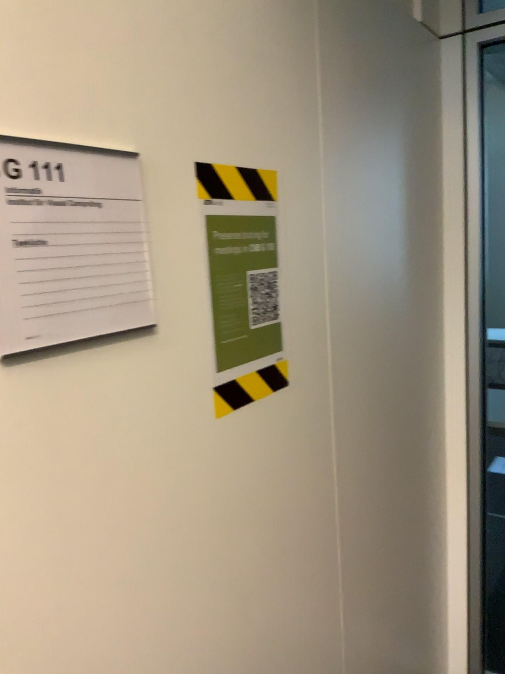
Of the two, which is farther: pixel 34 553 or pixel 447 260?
pixel 447 260

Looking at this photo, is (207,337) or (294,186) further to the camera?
(294,186)

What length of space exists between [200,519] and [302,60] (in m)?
0.80

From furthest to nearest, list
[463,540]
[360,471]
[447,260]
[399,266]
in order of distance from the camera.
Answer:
[463,540]
[447,260]
[399,266]
[360,471]

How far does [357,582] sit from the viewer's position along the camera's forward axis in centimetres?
129

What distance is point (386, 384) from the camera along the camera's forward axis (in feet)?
4.62

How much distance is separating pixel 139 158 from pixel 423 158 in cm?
110

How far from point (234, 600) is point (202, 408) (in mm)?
329

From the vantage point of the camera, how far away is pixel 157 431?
0.75m

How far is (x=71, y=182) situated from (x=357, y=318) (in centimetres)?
78

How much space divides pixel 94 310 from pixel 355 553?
0.91 meters

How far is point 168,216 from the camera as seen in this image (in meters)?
0.75

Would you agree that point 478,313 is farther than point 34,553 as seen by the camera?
Yes

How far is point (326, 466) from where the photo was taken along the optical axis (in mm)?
1150

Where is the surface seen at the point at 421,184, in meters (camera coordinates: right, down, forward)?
(0.47, -0.40, 1.56)

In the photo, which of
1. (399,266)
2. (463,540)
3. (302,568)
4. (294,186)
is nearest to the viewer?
(294,186)

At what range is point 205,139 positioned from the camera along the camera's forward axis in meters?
0.81

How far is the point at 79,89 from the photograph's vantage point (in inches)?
24.6

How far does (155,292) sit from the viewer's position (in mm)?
735

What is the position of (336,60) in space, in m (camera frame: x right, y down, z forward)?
(0.17, -0.54, 1.13)

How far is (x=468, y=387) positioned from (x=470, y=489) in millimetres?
332

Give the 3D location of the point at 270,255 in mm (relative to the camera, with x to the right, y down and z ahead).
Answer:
(33, -126, 958)

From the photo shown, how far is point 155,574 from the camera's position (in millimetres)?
751
